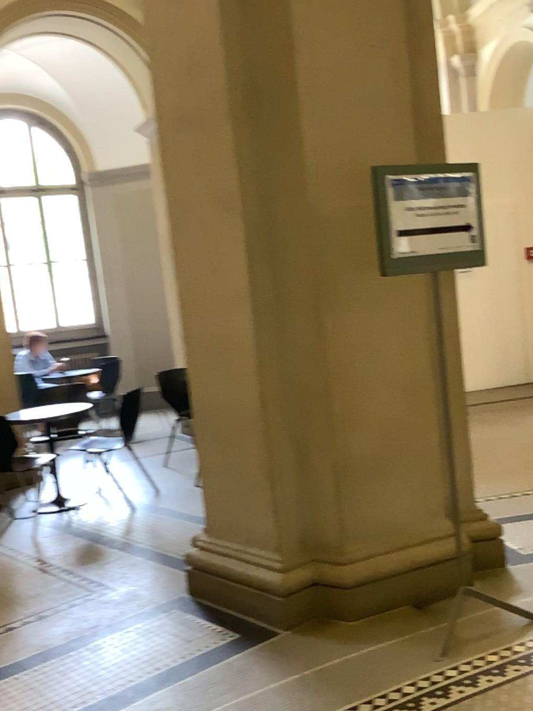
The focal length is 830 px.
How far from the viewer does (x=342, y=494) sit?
3.56 metres

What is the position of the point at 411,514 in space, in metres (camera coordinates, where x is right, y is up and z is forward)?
(0.65, -0.71, 3.69)

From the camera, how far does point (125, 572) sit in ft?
14.3

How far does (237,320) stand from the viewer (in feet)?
11.4

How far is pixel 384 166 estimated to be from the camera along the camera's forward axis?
357cm

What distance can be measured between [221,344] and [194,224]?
0.54 m

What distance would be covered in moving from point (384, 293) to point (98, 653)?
1940 mm

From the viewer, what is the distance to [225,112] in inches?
136

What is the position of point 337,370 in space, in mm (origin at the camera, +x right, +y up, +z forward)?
(304, -68, 3529)

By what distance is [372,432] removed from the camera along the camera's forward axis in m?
3.60

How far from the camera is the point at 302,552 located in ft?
11.9

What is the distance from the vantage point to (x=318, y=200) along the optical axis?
345 cm

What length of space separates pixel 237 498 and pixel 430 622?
0.97 m

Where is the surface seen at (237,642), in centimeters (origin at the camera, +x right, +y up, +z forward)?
(-12, -117, 333)

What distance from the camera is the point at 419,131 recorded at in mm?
3792

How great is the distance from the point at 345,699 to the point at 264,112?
2281 mm

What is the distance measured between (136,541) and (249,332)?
1943 millimetres
